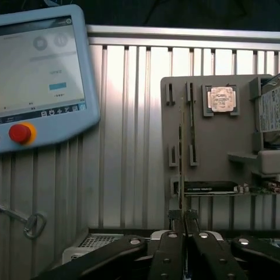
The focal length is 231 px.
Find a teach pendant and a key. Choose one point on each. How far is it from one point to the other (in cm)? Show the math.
Teach pendant: at (29, 76), depth ≈ 38.2 cm
Key: at (29, 221), depth ≈ 40.5 cm
Difference in the image plane ≈ 25.4 cm
Depth difference = 40.5 - 38.2 = 2.3 cm
Total distance = √(difference in the image plane² + depth difference²) = √(25.4² + 2.3²) = 25.5 cm
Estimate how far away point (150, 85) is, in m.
0.42
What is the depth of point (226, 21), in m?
1.26
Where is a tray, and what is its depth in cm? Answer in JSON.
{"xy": [216, 146], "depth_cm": 41.3}
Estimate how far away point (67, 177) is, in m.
0.41
